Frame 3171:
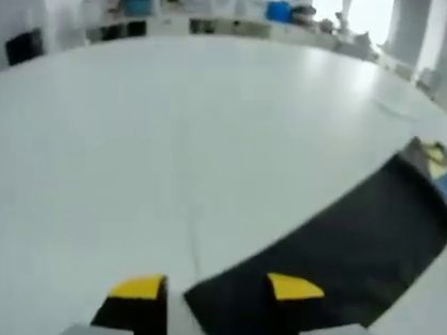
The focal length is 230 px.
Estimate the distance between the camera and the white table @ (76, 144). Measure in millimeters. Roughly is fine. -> 217 millimeters
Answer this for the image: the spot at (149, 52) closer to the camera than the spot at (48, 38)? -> Yep
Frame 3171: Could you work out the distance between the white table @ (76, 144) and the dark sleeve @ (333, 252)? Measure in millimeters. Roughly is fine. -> 272 millimeters
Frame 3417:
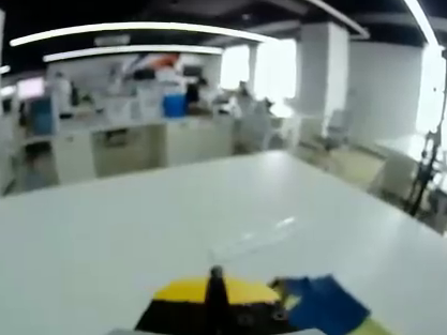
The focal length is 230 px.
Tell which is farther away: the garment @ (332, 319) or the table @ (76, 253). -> The table
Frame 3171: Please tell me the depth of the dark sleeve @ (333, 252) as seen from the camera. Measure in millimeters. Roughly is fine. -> 150 millimeters
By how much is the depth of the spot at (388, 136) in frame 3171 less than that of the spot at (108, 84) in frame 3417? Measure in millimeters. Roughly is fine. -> 4981 millimeters
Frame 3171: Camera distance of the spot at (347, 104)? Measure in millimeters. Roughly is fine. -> 382 millimeters
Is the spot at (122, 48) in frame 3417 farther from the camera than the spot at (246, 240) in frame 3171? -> Yep
